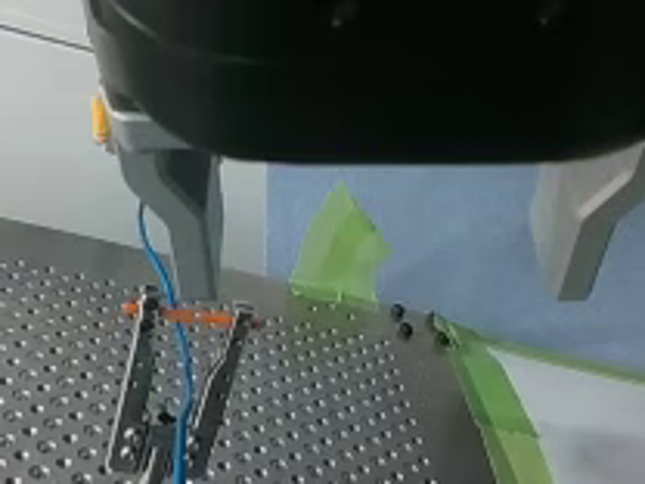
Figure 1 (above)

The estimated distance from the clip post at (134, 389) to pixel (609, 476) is 16.3 inches.
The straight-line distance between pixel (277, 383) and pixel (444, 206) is 17.0 inches.
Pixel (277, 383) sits 23.0 inches from the camera.
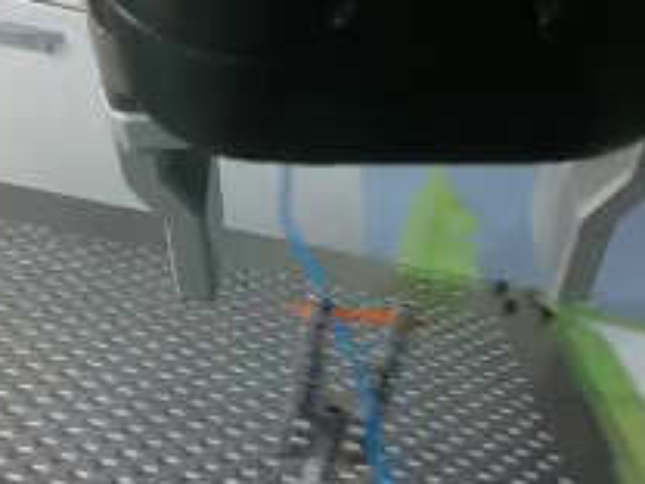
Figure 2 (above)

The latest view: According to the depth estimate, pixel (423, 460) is 20.4 inches from the camera.
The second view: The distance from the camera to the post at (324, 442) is 12.7 inches.
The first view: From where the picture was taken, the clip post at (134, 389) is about 11.2 inches away.
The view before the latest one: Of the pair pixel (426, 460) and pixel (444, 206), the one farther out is pixel (444, 206).
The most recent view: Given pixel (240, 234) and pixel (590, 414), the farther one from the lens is pixel (240, 234).
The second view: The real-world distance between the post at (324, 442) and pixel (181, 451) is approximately 6.9 inches.
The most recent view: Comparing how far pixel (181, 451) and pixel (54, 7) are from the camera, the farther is pixel (54, 7).
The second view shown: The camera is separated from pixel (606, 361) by 26.7 inches.
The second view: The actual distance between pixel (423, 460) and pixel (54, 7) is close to 30.8 inches.
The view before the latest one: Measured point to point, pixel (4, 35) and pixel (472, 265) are 23.2 inches apart.
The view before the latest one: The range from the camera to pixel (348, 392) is 23.6 inches.
